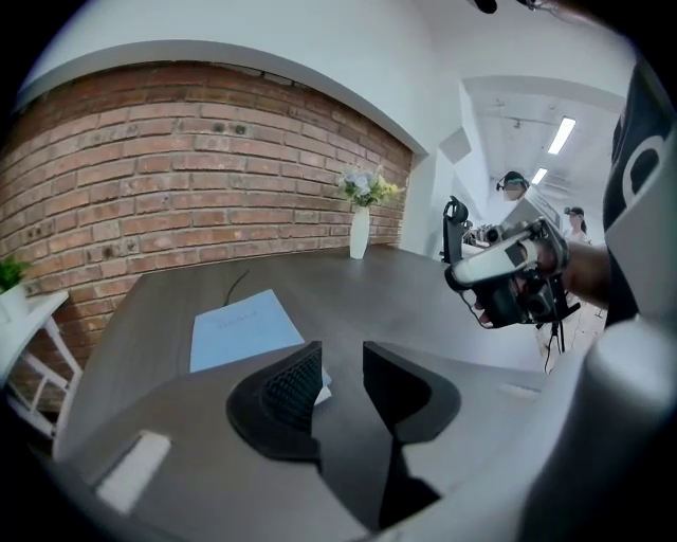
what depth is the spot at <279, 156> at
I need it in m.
0.479 m.
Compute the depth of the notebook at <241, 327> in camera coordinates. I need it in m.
Around 0.221 m.
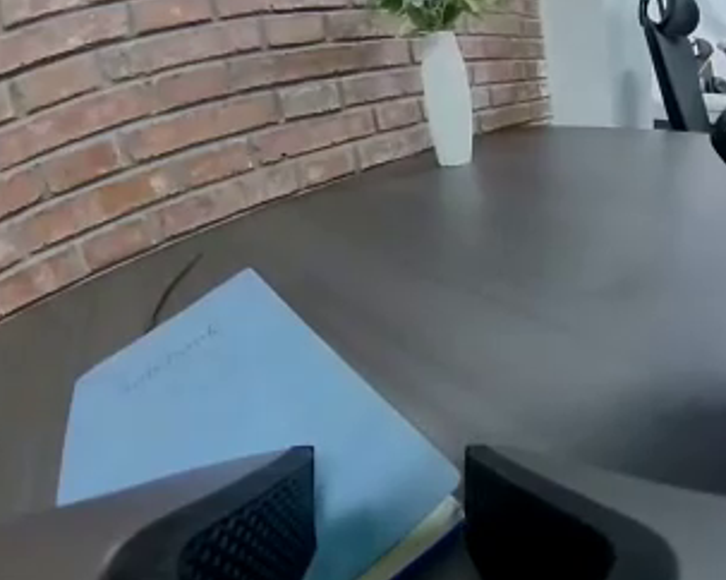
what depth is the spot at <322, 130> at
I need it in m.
0.591 m.
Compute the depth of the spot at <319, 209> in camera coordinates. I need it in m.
Around 0.479 m.
